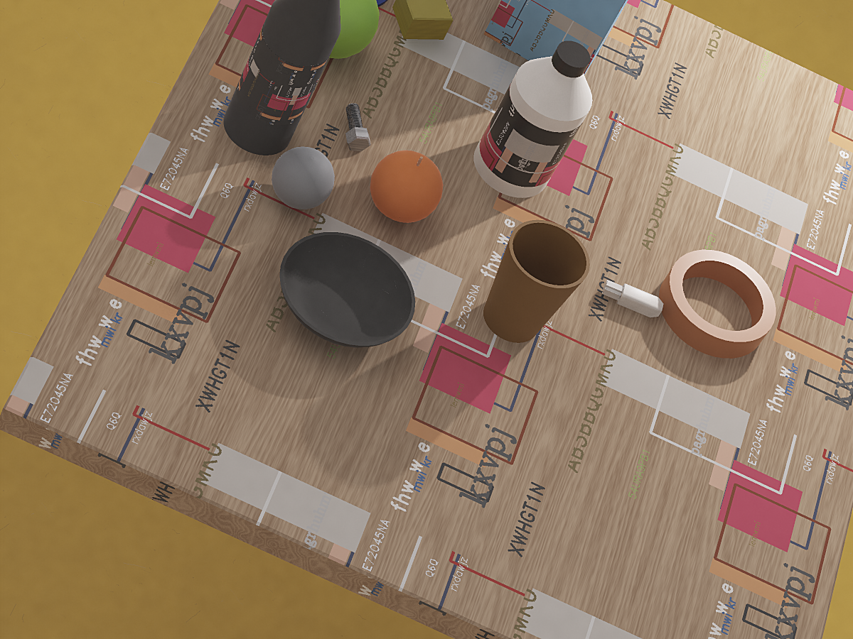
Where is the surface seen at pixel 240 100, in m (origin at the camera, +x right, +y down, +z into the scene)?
(-0.155, -0.183, 2.361)

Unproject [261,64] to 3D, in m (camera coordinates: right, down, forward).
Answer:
(-0.136, -0.209, 2.321)

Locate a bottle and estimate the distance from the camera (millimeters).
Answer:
(535, 122), 2391 millimeters

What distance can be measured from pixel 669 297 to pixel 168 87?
42.89 inches

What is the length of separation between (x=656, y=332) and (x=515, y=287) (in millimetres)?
175

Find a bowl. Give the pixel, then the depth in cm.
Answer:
(347, 290), 232.6 cm

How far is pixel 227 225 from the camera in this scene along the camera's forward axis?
233.0 cm

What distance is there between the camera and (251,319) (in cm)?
227.8

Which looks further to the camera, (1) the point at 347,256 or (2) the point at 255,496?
(1) the point at 347,256

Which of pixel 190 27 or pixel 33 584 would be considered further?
pixel 190 27

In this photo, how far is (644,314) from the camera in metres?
2.425

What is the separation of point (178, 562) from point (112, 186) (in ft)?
1.653

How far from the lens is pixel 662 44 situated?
2.648 metres

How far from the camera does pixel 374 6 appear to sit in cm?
246.0

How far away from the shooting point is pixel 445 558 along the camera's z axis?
2198 millimetres

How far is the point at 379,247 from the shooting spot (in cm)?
233.5

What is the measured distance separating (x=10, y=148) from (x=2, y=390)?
1.122 feet

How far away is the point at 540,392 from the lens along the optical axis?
233.4 cm

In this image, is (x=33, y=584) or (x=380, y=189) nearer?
(x=380, y=189)
